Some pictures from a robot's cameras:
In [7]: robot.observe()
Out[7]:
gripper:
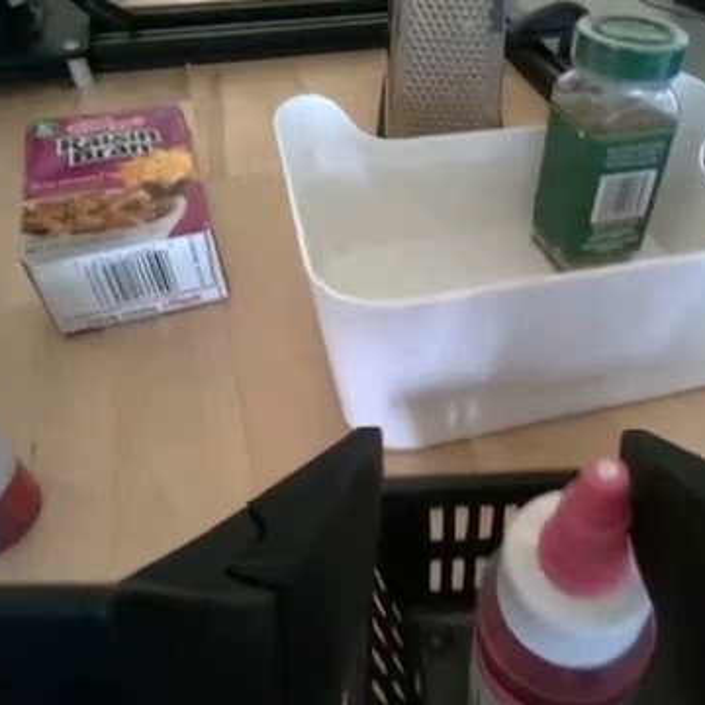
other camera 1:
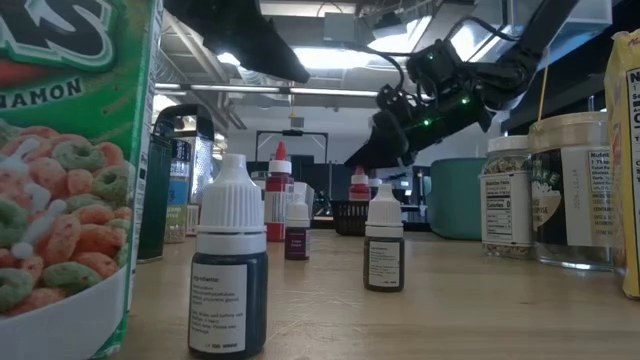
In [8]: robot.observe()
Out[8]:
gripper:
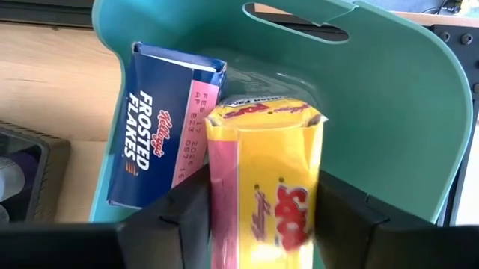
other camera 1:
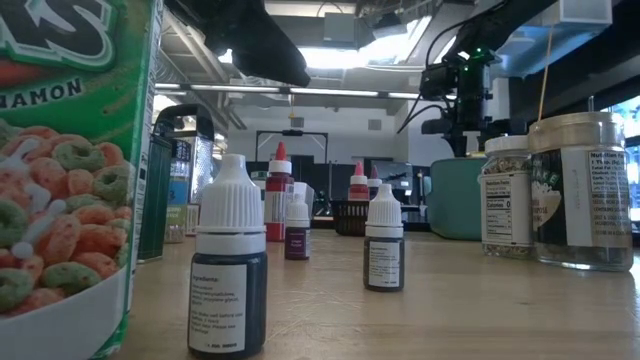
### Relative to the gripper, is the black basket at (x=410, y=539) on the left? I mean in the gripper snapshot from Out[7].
yes

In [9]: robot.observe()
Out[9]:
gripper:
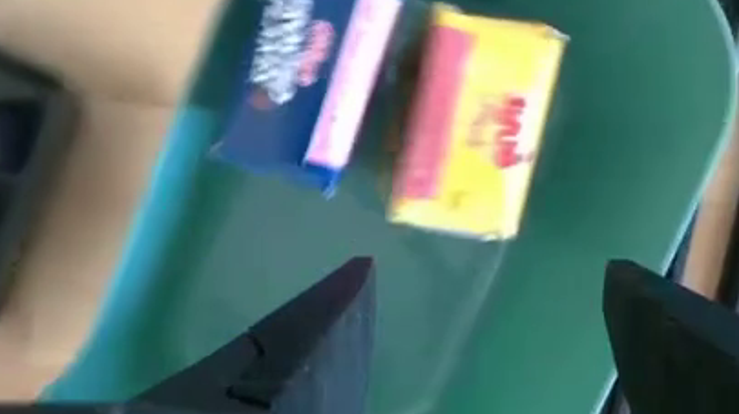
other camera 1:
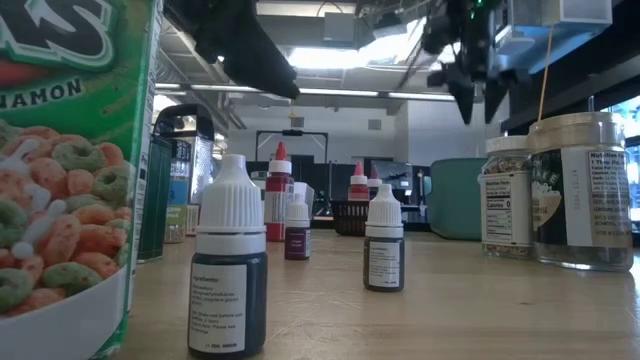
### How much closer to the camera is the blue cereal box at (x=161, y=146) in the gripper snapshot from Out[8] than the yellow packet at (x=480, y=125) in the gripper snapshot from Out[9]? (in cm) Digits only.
8.6

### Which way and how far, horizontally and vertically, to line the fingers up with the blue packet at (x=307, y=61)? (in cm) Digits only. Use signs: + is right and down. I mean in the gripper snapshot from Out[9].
[-5.0, -2.8]

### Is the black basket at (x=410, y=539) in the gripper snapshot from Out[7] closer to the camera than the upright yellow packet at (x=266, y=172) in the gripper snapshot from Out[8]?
no

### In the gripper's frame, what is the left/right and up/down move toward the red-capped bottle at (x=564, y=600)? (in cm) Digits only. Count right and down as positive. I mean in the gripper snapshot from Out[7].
[+0.9, +2.1]

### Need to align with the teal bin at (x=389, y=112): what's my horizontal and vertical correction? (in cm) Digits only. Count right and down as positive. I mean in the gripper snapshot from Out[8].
[+8.3, -1.5]

